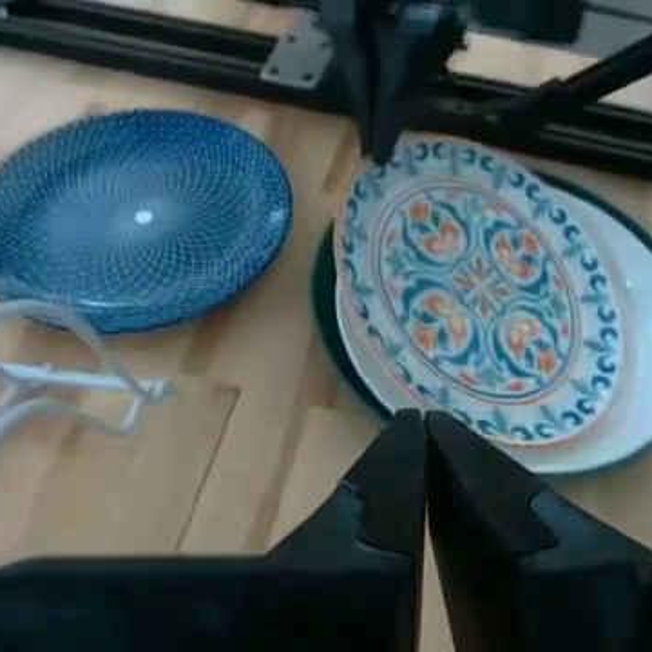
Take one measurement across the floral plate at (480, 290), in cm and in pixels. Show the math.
Physical size ≈ 19.6 cm
Edge pixels: (343, 217), (620, 363)
Size in pixels = √((620 − 343)² + (363 − 217)²) = 313 px
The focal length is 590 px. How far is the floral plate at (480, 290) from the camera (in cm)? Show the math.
Depth = focal length × physical size / size in pixels = 590 × 19.6 / 313 = 36.9 cm
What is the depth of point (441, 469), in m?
0.09
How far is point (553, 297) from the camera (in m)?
0.39
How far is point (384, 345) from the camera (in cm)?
33.5
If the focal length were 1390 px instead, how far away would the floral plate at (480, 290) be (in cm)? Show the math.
Depth = focal length × physical size / size in pixels = 1390 × 19.6 / 313 = 87.0 cm
